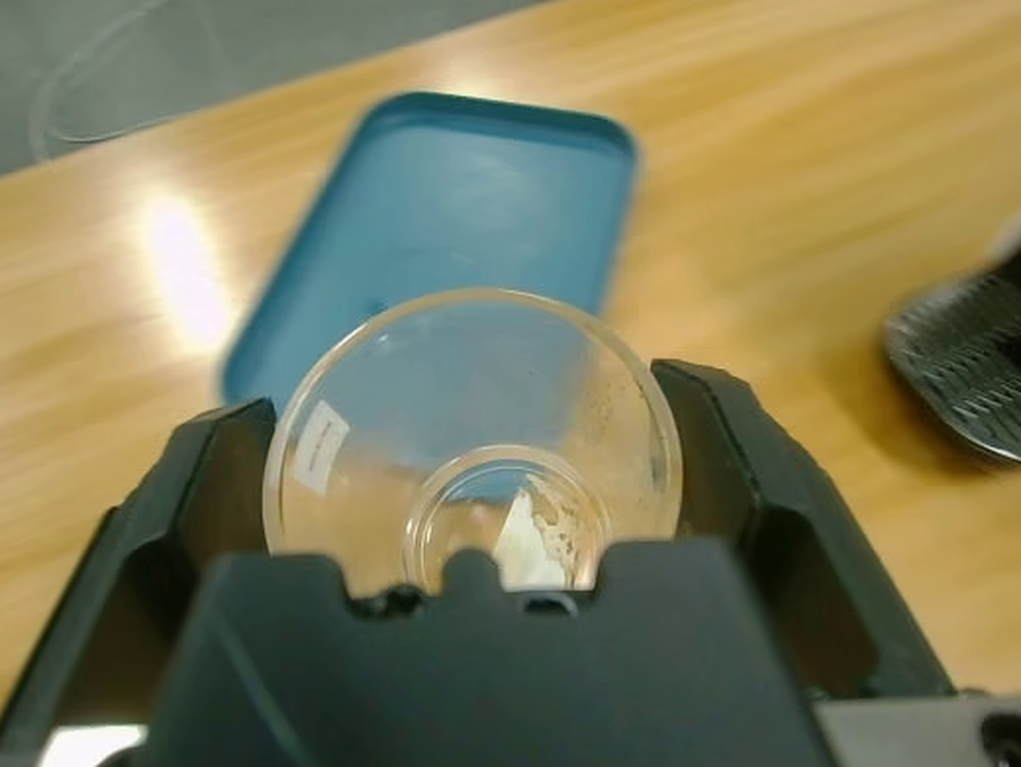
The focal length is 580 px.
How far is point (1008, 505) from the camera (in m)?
0.236
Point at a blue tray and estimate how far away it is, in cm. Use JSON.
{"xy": [453, 191], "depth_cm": 33.5}
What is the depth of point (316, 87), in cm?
38.7
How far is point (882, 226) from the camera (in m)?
0.303
